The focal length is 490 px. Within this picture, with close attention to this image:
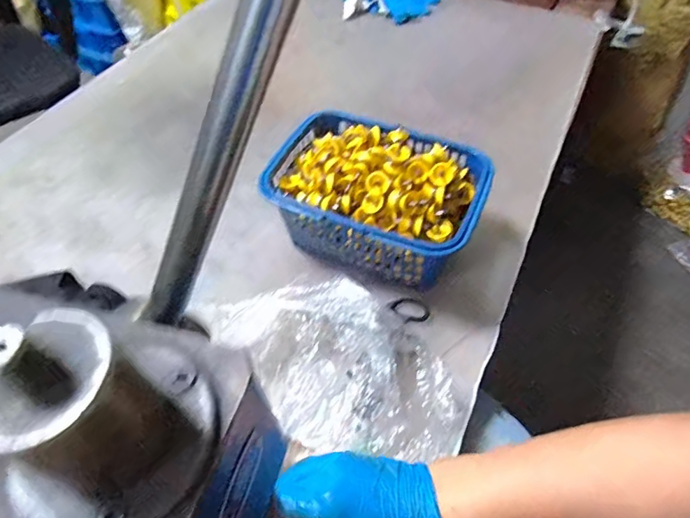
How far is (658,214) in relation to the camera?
1.458 metres

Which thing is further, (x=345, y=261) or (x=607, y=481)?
(x=345, y=261)

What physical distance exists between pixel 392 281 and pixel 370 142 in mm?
173

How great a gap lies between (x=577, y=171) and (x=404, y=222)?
4.240ft

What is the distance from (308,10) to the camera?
0.981 m

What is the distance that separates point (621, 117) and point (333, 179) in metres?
1.243

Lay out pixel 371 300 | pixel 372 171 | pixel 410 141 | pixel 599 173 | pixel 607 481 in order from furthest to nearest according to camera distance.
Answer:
pixel 599 173 → pixel 410 141 → pixel 372 171 → pixel 371 300 → pixel 607 481

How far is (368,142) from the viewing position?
1.961 feet

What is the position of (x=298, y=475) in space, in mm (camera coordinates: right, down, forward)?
(-34, 156, 352)

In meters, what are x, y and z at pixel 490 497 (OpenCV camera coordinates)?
(0.099, 0.162, 0.328)

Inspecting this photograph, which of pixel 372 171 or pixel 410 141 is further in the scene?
pixel 410 141

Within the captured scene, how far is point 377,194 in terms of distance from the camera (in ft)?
1.736

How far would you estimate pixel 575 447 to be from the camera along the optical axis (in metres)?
0.328

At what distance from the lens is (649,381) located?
126.2 cm

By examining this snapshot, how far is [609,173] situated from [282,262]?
4.305 ft

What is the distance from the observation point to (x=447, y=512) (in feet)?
1.076

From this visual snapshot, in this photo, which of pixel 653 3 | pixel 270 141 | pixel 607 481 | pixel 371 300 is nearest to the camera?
pixel 607 481

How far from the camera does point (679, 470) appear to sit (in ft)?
0.980

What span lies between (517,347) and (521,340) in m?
0.023

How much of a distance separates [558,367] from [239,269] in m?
1.081

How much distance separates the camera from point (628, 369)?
4.227 ft

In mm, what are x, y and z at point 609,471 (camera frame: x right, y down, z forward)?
(175, 140, 316)

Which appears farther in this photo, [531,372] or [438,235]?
[531,372]
